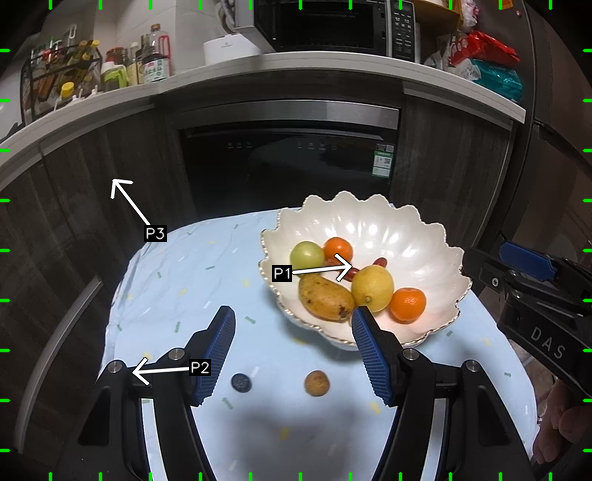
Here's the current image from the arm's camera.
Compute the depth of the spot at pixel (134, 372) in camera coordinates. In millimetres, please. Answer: about 63 mm
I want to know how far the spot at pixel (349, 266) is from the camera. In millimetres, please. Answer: about 312 mm
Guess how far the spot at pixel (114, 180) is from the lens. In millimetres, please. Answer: about 401 mm
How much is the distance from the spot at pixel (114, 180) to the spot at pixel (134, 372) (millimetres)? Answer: about 546 mm
